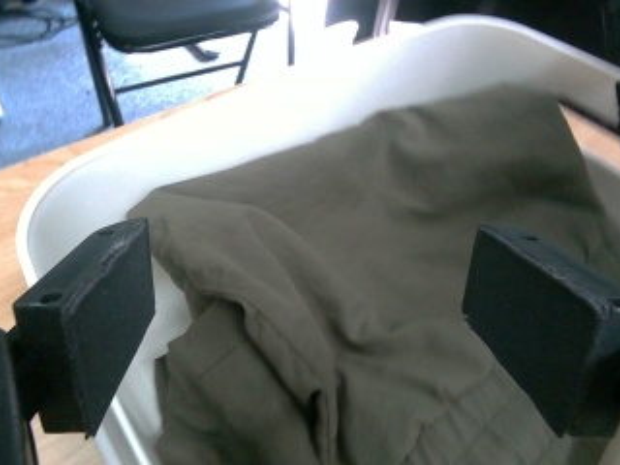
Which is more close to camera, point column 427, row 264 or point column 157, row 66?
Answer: point column 427, row 264
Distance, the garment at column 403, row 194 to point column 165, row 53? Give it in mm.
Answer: 1499
